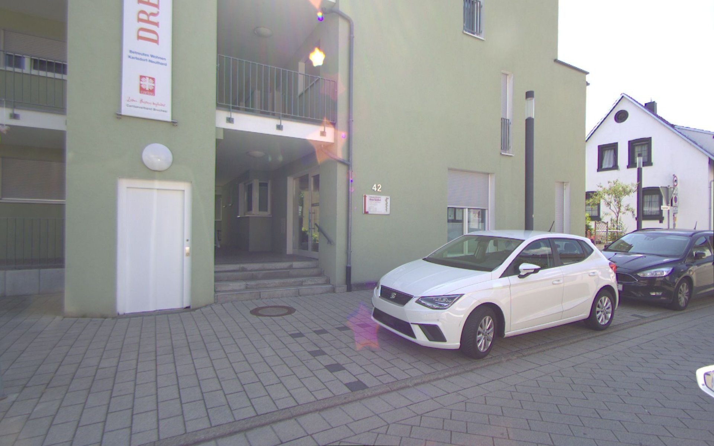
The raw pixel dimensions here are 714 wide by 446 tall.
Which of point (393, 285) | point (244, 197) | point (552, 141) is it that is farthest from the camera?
point (244, 197)

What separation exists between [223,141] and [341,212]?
9.94ft

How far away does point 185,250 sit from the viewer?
21.9 ft

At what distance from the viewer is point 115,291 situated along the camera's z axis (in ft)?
20.4

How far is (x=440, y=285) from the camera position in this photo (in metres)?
4.31

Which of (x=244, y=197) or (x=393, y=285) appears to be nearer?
(x=393, y=285)

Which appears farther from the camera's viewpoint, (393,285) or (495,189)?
(495,189)

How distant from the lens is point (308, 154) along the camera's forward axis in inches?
369

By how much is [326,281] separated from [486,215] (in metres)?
5.26

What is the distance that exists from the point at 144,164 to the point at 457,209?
7561 mm

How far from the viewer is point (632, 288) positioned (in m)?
6.93

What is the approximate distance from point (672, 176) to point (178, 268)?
24778 millimetres

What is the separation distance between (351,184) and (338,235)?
113 centimetres

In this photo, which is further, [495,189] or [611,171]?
[611,171]

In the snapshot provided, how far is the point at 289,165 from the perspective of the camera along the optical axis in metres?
10.6

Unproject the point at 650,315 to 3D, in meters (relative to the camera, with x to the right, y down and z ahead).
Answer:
(5.03, 1.50, 6.34)

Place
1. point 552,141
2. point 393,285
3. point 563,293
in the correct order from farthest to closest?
point 552,141
point 563,293
point 393,285

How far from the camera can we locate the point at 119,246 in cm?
623

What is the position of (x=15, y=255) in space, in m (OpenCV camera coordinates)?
(-8.16, 0.69, 8.68)

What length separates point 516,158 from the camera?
11.0m

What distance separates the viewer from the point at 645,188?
70.4 ft

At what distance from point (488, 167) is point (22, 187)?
12.0m

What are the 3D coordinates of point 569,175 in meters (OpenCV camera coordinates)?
(7.10, -1.63, 12.39)
